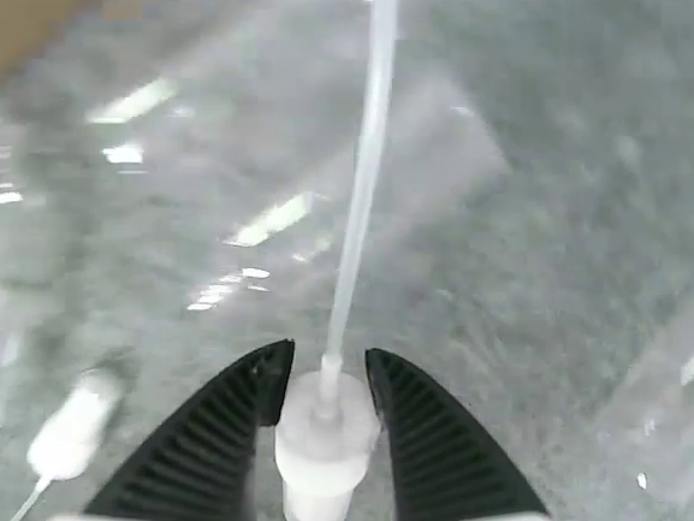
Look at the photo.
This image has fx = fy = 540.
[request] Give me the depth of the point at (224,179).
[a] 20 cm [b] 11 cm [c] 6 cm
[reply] a
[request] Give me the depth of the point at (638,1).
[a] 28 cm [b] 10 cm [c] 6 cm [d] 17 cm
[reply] d
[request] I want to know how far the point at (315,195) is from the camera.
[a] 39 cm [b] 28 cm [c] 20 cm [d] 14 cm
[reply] c
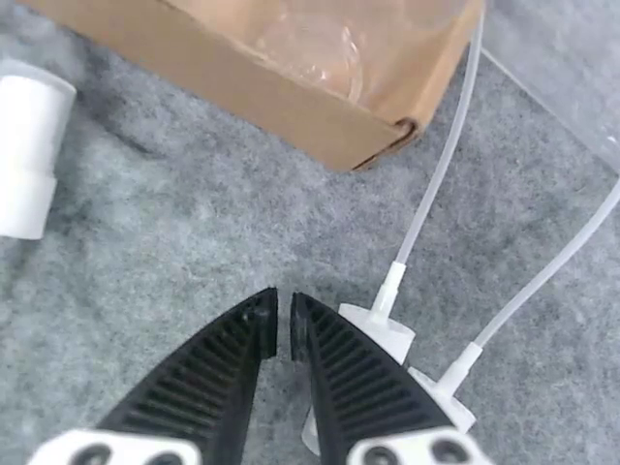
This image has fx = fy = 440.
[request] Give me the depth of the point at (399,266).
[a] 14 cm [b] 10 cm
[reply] a
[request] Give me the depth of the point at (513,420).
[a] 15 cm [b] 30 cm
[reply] a
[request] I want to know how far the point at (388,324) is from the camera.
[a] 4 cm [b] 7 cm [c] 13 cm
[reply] c
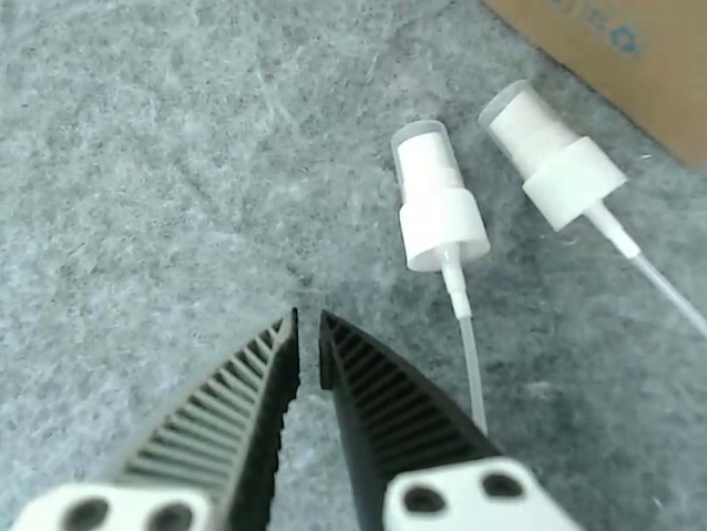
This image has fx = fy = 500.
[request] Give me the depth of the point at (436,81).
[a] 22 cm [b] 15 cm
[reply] b
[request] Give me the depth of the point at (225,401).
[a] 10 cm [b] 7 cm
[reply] a
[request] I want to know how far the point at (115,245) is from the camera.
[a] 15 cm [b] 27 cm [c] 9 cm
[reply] a
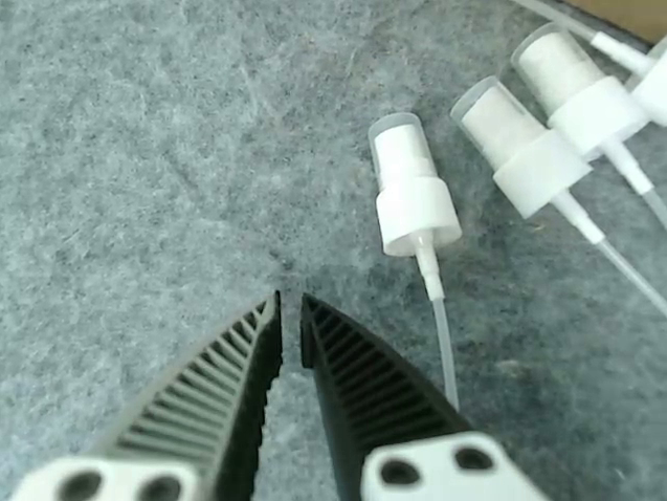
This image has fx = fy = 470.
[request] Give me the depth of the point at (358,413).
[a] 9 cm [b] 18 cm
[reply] a
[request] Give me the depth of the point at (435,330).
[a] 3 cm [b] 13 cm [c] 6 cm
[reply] b
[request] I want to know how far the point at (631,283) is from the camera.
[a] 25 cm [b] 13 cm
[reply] b
